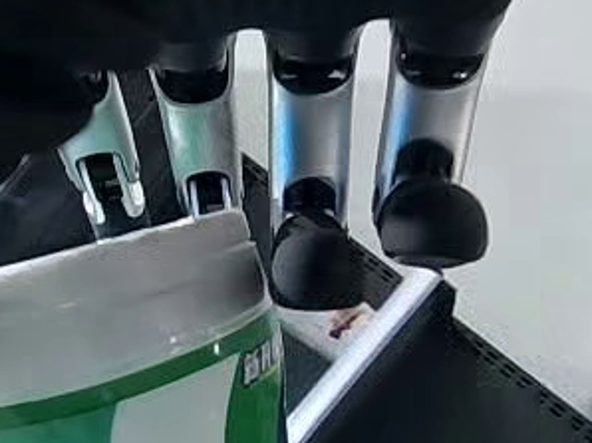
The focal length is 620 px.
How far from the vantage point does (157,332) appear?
4.06 inches

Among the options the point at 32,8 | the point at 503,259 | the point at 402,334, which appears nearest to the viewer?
the point at 32,8

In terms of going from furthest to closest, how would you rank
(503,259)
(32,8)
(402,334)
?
(503,259) → (402,334) → (32,8)

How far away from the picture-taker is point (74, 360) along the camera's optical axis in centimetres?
9.9

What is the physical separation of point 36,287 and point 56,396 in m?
0.02

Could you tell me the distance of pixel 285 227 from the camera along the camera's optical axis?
0.435ft

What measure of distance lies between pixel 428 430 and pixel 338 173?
2.080ft

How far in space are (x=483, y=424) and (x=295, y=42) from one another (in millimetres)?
676

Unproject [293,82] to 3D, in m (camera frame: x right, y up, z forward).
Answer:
(-0.001, 0.025, 0.116)

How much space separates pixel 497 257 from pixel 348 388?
40.7 centimetres

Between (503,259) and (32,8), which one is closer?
(32,8)

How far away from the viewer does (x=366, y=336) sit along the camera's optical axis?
49.0 cm

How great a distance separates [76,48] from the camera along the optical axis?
0.201ft

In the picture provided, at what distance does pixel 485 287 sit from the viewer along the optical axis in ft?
2.65

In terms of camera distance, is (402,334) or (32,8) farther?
(402,334)

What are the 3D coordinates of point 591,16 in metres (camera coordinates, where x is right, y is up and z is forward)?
(0.381, 0.262, 0.879)

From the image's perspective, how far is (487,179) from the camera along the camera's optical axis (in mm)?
847

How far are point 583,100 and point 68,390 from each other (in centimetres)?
87.3

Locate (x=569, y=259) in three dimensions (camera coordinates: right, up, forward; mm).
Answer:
(335, -49, 796)

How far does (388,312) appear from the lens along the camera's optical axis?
0.49 meters

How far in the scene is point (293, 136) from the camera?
12.4 centimetres

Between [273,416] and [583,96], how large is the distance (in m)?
0.84
